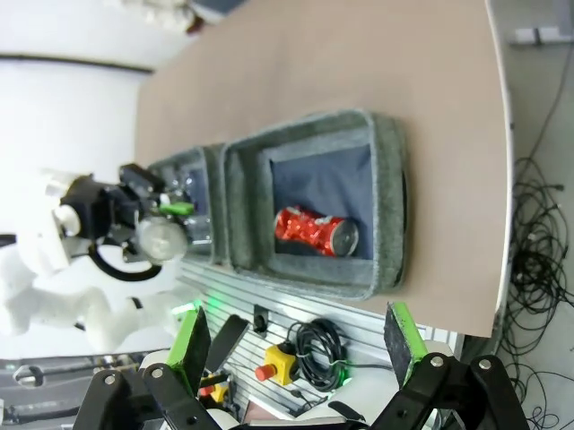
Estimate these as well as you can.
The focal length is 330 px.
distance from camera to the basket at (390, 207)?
approx. 35.4 cm

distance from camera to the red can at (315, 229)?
approx. 43.8 cm

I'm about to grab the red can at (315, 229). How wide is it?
approx. 4.6 cm

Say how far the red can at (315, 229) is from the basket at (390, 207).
approx. 11.8 cm

